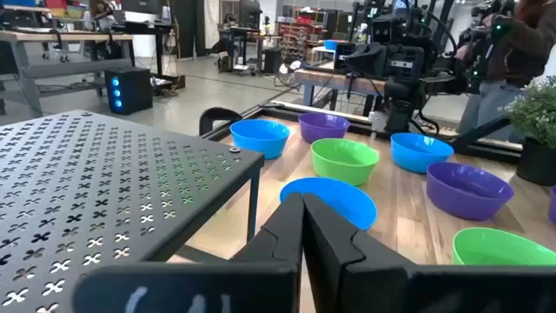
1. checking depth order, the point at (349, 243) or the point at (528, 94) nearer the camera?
the point at (349, 243)
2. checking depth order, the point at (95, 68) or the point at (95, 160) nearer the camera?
the point at (95, 160)
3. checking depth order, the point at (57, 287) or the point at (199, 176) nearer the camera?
the point at (57, 287)
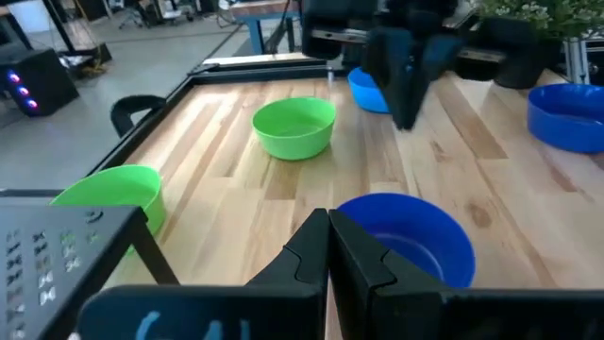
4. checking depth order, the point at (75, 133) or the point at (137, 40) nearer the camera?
the point at (75, 133)
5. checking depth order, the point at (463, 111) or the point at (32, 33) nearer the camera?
the point at (463, 111)
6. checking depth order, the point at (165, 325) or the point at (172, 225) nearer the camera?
the point at (165, 325)
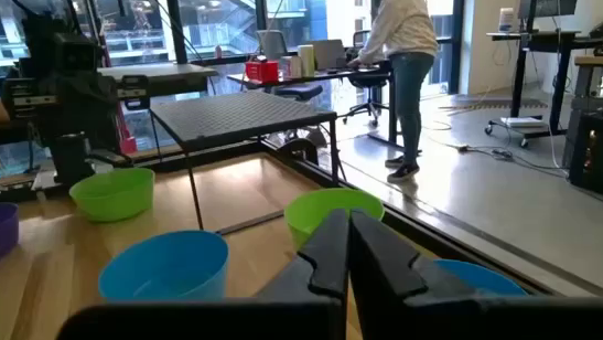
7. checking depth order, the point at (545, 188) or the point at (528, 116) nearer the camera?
the point at (545, 188)
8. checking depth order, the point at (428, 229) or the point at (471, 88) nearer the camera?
the point at (428, 229)
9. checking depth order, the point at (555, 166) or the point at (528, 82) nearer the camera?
the point at (555, 166)
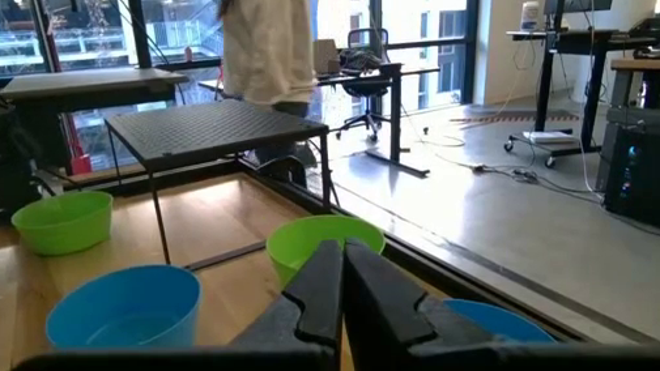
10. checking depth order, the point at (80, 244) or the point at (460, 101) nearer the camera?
the point at (80, 244)
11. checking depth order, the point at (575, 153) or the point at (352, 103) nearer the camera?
the point at (575, 153)
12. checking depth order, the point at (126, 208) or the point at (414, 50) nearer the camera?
the point at (126, 208)
